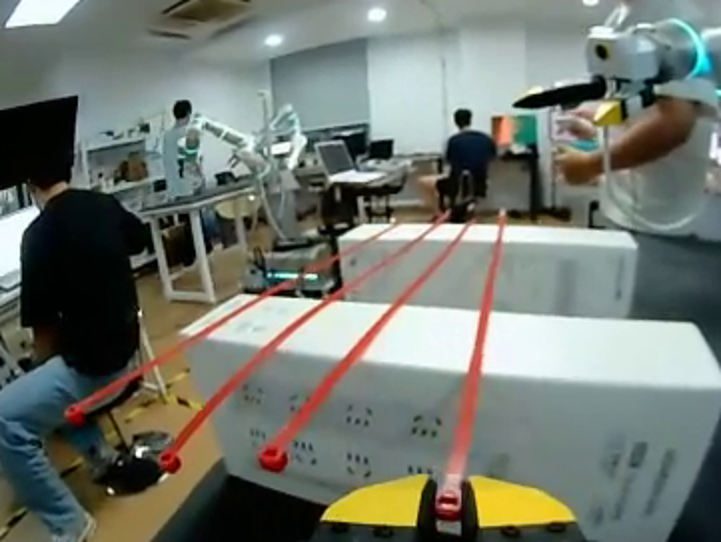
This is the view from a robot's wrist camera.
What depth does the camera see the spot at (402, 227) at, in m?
It's about 0.433 meters away.
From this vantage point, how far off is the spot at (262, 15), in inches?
It's roughly 155.0 inches from the lens.
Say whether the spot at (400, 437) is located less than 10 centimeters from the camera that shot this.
Nope.
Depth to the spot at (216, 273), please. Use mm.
Estimated at 3857 millimeters.
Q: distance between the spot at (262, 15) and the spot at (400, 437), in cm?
485.2 centimeters or so.
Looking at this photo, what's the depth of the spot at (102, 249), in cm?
I'd estimate 115.8 centimeters.
